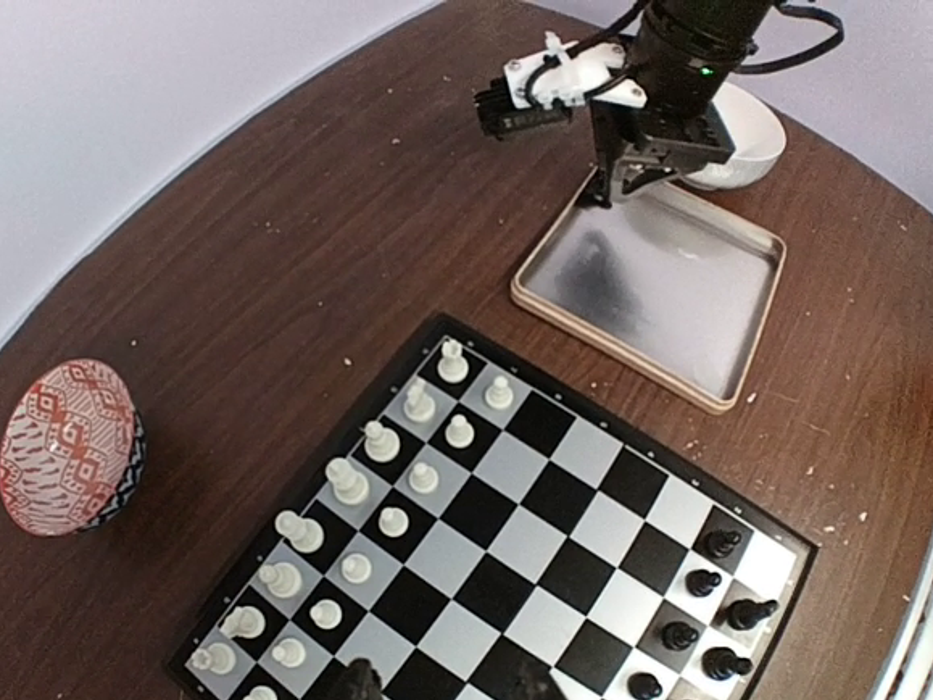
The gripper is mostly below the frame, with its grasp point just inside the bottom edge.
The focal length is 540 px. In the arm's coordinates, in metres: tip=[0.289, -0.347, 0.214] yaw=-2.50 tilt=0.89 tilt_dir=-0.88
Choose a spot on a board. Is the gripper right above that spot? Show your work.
Board: at (548, 555)
Going straight down, the gripper lands at: (467, 665)
Offset right in the picture: about 0.044 m
Offset up in the picture: about 0.058 m
Picture right, in the arm's axes = (cos(yaw), sin(yaw)) = (cos(-2.50), sin(-2.50)) = (-0.801, -0.598)
Picture up, in the arm's axes = (-sin(yaw), cos(yaw)) = (0.598, -0.801)
Move = offset right * picture right + offset up * picture up = 0.044 * (-0.801, -0.598) + 0.058 * (0.598, -0.801) = (-0.001, -0.073) m
Target = tip + move = (0.289, -0.347) + (-0.001, -0.073) = (0.288, -0.420) m
Distance to move = sqrt((-0.001)^2 + (-0.073)^2) = 0.073 m
Lined up (within 0.02 m)? 0.073 >= 0.02, so no
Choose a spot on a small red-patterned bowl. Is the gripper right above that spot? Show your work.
Small red-patterned bowl: at (73, 452)
Going straight down, the gripper lands at: (467, 665)
Offset right in the picture: about -0.276 m
Offset up in the picture: about 0.116 m
Picture right, in the arm's axes = (cos(yaw), sin(yaw)) = (cos(-2.50), sin(-2.50)) = (-0.801, -0.598)
Picture up, in the arm's axes = (-sin(yaw), cos(yaw)) = (0.598, -0.801)
Move = offset right * picture right + offset up * picture up = -0.276 * (-0.801, -0.598) + 0.116 * (0.598, -0.801) = (0.290, 0.072) m
Target = tip + move = (0.289, -0.347) + (0.290, 0.072) = (0.579, -0.275) m
Distance to move = sqrt(0.290^2 + 0.072^2) = 0.299 m
Lined up (within 0.02 m)? 0.299 >= 0.02, so no
